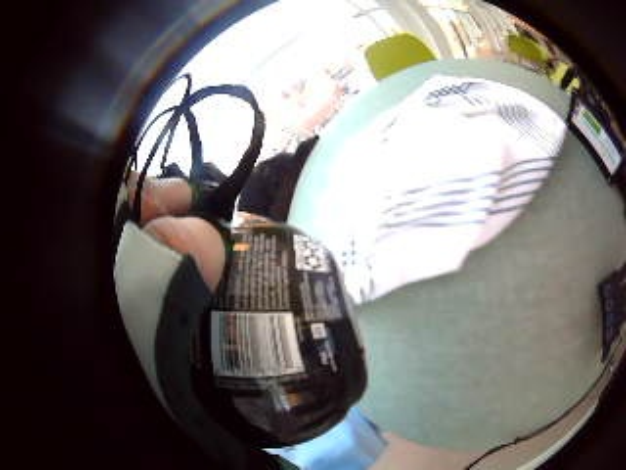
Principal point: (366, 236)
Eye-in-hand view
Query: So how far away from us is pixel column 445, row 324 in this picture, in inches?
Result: 5.8 inches
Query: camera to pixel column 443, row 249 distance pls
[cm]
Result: 15.0 centimeters
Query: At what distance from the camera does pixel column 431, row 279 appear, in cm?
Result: 16.9 centimeters
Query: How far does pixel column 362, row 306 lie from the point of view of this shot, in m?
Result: 0.211 meters
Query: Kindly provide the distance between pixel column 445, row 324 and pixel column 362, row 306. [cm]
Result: 11.2 centimeters
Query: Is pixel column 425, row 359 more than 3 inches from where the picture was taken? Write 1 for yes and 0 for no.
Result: 1
